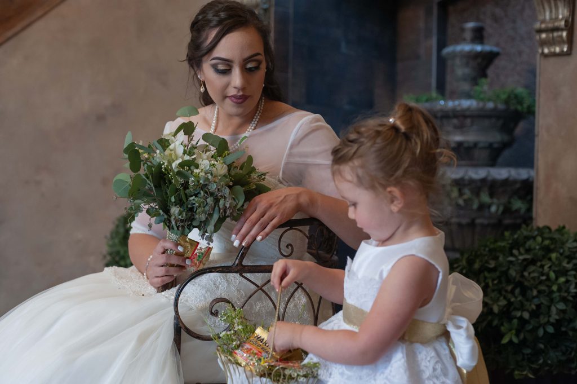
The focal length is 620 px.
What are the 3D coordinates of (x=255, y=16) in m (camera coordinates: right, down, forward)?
(-0.13, -0.67, 2.37)

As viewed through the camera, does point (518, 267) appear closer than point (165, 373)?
No

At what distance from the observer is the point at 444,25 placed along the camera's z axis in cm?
673

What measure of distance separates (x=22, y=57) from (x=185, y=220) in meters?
2.88

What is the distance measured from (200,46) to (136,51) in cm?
219

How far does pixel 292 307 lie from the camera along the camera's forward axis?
2.10 m

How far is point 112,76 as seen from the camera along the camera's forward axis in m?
4.32

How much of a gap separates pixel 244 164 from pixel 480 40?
15.2ft

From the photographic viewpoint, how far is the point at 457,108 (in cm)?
522

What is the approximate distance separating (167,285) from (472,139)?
3.95 m

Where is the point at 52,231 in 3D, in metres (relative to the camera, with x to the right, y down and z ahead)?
(-1.63, 0.27, 4.30)

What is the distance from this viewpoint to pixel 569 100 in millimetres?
3695

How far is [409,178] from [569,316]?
1677 mm

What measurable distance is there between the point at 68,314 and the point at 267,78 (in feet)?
3.98

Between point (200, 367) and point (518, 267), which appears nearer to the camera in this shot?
point (200, 367)

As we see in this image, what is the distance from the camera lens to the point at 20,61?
4.10 meters

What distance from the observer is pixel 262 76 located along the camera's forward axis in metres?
2.34

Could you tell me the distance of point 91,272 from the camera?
442 centimetres

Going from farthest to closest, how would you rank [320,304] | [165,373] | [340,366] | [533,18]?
[533,18], [320,304], [165,373], [340,366]

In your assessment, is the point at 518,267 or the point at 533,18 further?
the point at 533,18

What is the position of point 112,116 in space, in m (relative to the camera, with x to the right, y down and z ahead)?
(-1.23, -0.53, 4.36)

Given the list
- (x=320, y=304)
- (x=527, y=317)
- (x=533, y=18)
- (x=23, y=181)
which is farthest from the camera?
(x=533, y=18)

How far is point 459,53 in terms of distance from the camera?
582cm
